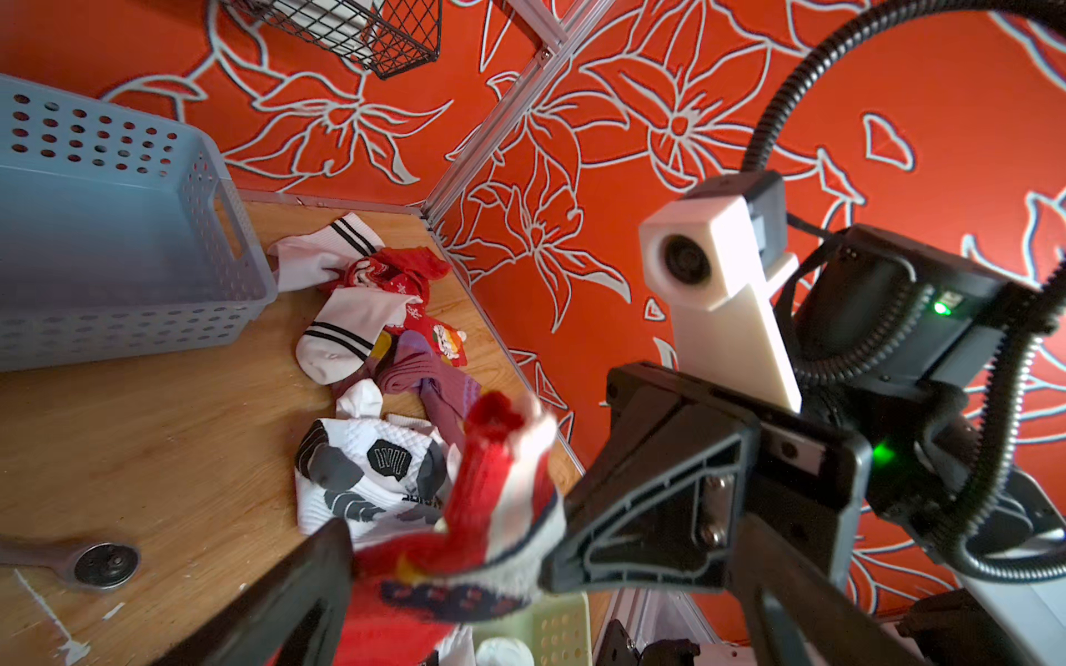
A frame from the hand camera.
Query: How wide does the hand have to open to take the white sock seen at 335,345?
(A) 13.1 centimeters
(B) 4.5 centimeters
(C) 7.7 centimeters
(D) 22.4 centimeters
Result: (C) 7.7 centimeters
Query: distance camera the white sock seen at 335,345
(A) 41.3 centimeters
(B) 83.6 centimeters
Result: (A) 41.3 centimeters
